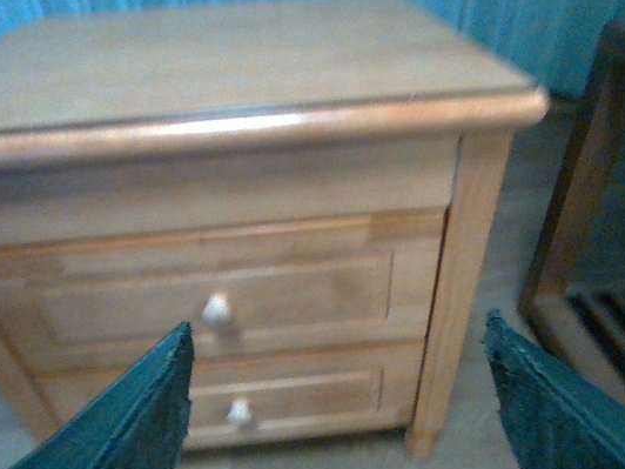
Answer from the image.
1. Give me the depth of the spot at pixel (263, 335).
Around 43.4 centimeters
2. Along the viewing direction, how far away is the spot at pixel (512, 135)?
Around 33.9 centimeters
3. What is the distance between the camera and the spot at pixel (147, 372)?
Around 8.1 centimeters
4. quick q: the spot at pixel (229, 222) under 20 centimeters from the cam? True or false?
False
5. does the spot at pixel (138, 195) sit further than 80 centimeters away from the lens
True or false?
False
